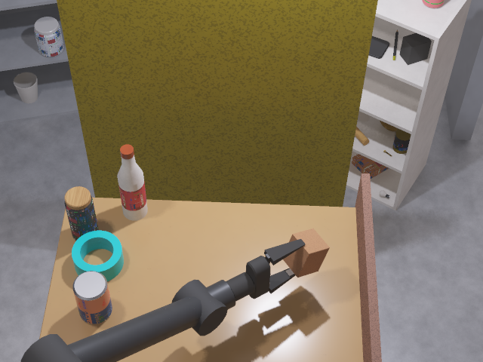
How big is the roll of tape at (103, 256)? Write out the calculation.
Actual size ≈ 11.5 cm
Endpoints: (72, 256), (122, 256)
Size in the image = 122 − 72 = 50 px
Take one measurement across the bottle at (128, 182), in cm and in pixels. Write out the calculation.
Actual size ≈ 5.9 cm
Endpoints: (118, 184), (143, 180)
Size in the image = √((143 − 118)² + (184 − 180)²) = 25 px
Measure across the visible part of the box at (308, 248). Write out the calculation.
Actual size ≈ 9.6 cm
Endpoints: (288, 266), (321, 238)
Size in the image = √((321 − 288)² + (266 − 238)²) = 43 px
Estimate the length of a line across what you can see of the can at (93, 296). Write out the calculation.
Actual size ≈ 7.0 cm
Endpoints: (76, 301), (108, 293)
Size in the image = √((108 − 76)² + (301 − 293)²) = 33 px
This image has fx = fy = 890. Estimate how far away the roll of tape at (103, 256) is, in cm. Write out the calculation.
Distance from the camera = focal length × actual size / size in the image = 890 × 11.5 / 50 = 204.7 cm
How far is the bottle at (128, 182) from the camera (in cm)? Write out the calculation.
Distance from the camera = focal length × actual size / size in the image = 890 × 5.9 / 25 = 210.0 cm
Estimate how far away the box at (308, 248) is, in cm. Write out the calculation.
Distance from the camera = focal length × actual size / size in the image = 890 × 9.6 / 43 = 198.7 cm
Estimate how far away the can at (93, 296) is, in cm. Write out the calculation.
Distance from the camera = focal length × actual size / size in the image = 890 × 7.0 / 33 = 188.8 cm
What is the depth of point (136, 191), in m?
2.06
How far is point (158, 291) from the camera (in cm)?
202.1
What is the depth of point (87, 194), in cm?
200.5
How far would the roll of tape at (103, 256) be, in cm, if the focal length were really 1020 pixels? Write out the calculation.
Distance from the camera = focal length × actual size / size in the image = 1020 × 11.5 / 50 = 234.6 cm
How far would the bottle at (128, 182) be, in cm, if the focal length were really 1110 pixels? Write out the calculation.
Distance from the camera = focal length × actual size / size in the image = 1110 × 5.9 / 25 = 262.0 cm
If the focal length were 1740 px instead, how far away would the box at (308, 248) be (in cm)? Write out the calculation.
Distance from the camera = focal length × actual size / size in the image = 1740 × 9.6 / 43 = 388.5 cm
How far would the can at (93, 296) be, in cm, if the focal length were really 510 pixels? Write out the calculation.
Distance from the camera = focal length × actual size / size in the image = 510 × 7.0 / 33 = 108.2 cm
